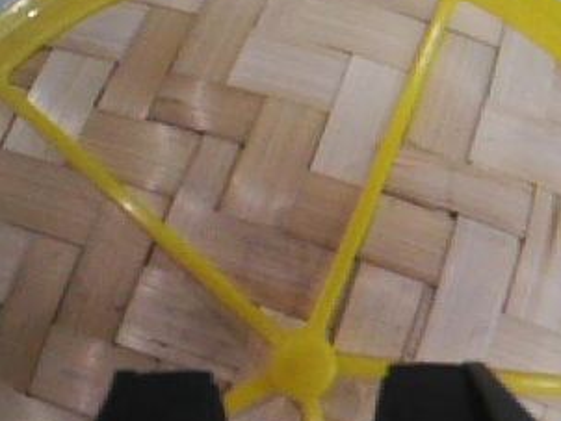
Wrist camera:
Query: depth from camera for the point at (342, 420)
Don't use digits.
Result: Twenty centimetres.
Query: depth from camera for the point at (275, 106)
Don't use digits.
Result: Twenty-one centimetres.
Query: depth from camera for the point at (259, 128)
Don't use digits.
Result: Twenty-one centimetres.
Query: depth from camera for the point at (247, 58)
Don't use digits.
Result: Twenty-two centimetres.
Query: depth from camera for the point at (428, 91)
Don't use digits.
Result: Twenty-one centimetres.
